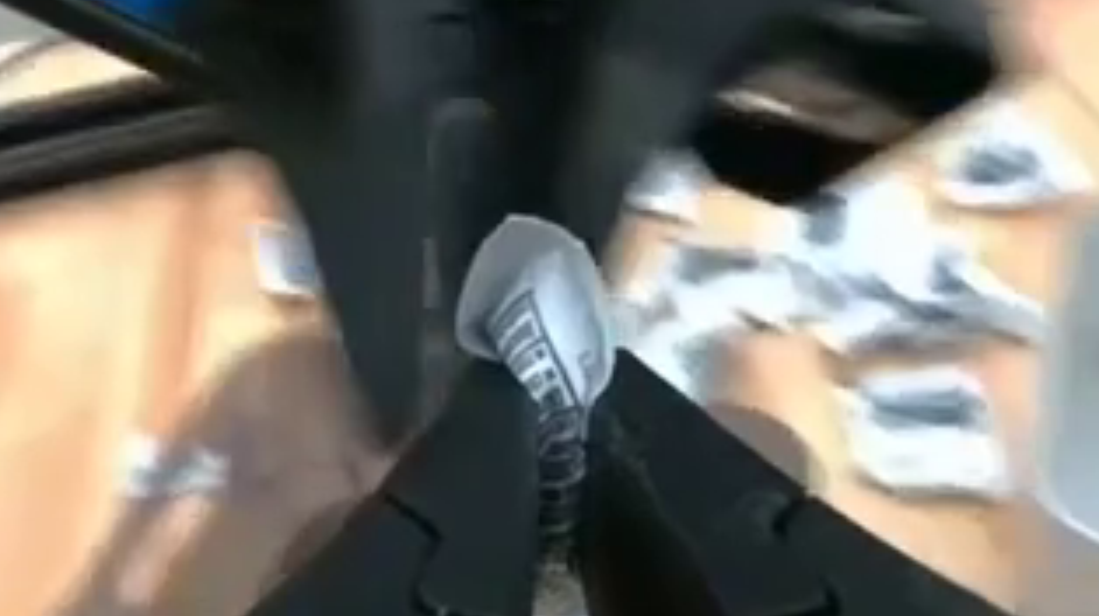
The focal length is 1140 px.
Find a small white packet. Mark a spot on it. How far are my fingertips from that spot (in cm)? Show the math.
Where the fingertips would meet: pixel (541, 395), depth ~ 10.9 cm
Small white packet: pixel (922, 418), depth ~ 40.4 cm
Forward = object depth - fingertip depth = 40.4 - 10.9 = 29.5 cm
Right of the fingertips ~ 16.5 cm
Down from the fingertips ~ 5.9 cm
Straight-line distance = sqrt(forward**2 + right**2 + down**2) = sqrt(29.5**2 + 16.5**2 + 5.9**2) = 34.3 cm
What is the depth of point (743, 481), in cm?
7.6
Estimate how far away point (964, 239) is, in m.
0.466
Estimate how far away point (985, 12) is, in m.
0.184
